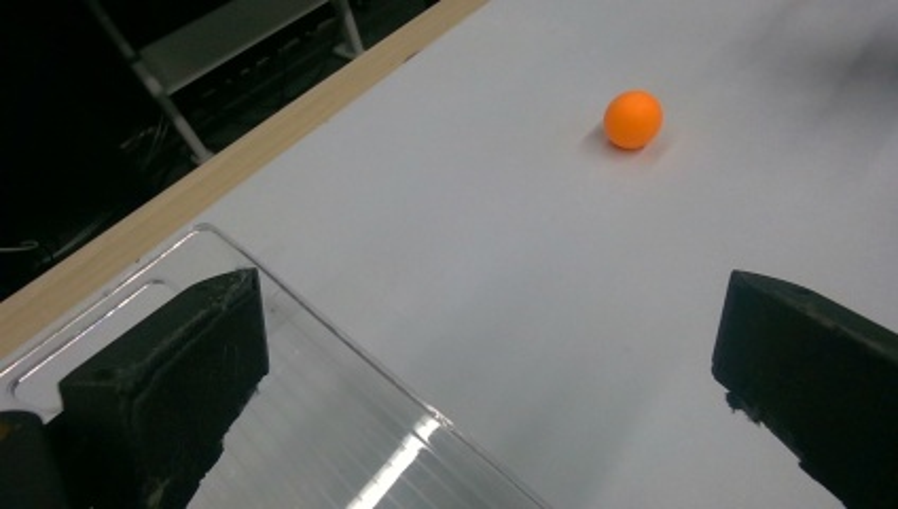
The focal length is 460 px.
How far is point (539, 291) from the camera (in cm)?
28.8
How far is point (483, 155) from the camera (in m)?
0.377
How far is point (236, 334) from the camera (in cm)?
7.5
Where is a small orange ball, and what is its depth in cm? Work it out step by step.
Position in the image: (634, 113)
Edge pixels: (611, 141), (652, 99)
Size in the image = √((652 − 611)² + (141 − 99)²) = 59 px
Actual size ≈ 3.9 cm
Distance = focal length × actual size / size in the image = 460 × 3.9 / 59 = 30.4 cm
